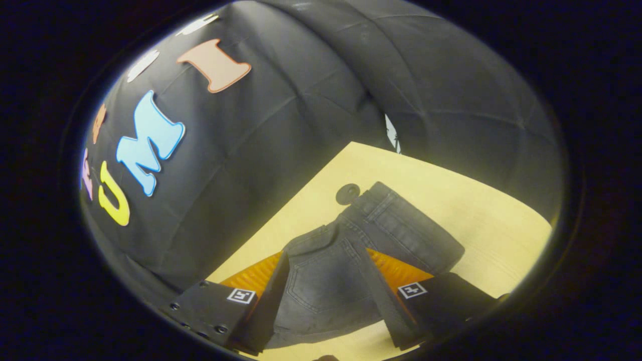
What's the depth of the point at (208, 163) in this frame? 39.2 cm
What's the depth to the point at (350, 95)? 45.3 cm
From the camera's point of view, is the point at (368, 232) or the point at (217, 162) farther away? the point at (217, 162)
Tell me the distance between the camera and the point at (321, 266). 20.4 cm
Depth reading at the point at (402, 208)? 18.7 cm
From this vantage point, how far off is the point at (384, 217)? 19.5 cm
